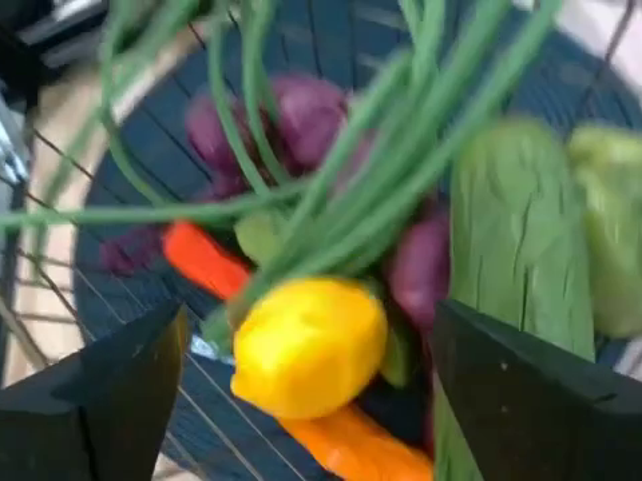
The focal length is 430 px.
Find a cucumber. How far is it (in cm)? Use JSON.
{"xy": [510, 241], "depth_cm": 11.8}
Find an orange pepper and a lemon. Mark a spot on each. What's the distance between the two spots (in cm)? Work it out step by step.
Orange pepper: at (210, 261), depth ≈ 26.0 cm
Lemon: at (309, 346), depth ≈ 16.2 cm
Gap across the image ≈ 5.7 cm
Depth gap = 26.0 - 16.2 = 9.8 cm
Distance = sqrt(gap across the image^2 + depth gap^2) = sqrt(5.7^2 + 9.8^2) = 11.3 cm
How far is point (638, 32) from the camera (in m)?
0.254
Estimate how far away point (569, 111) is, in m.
0.249
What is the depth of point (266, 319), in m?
0.172
